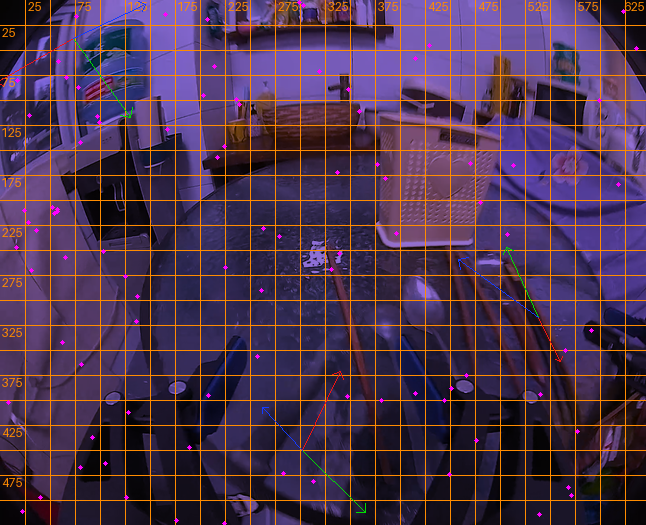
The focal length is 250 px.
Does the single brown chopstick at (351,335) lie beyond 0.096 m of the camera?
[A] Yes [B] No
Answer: A
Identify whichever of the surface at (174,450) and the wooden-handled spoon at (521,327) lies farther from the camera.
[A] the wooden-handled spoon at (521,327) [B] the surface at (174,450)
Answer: A
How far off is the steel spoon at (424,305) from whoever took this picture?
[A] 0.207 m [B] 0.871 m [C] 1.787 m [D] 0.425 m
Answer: A
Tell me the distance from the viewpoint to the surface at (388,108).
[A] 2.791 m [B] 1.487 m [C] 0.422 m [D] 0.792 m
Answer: D
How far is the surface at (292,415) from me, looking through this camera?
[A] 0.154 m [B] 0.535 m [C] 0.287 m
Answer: A
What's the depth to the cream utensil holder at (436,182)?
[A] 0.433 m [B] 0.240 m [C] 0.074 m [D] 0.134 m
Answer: B
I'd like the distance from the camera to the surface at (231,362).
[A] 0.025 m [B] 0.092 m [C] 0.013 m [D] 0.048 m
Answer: B
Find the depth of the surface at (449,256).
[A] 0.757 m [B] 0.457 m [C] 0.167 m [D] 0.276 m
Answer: D
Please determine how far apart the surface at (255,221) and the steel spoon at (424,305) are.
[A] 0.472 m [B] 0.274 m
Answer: B
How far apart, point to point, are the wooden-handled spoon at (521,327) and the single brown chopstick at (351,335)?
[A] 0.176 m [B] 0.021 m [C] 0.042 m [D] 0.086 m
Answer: A
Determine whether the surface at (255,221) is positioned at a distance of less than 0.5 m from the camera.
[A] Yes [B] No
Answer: A
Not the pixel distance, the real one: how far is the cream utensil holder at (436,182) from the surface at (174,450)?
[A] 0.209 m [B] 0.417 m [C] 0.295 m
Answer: C
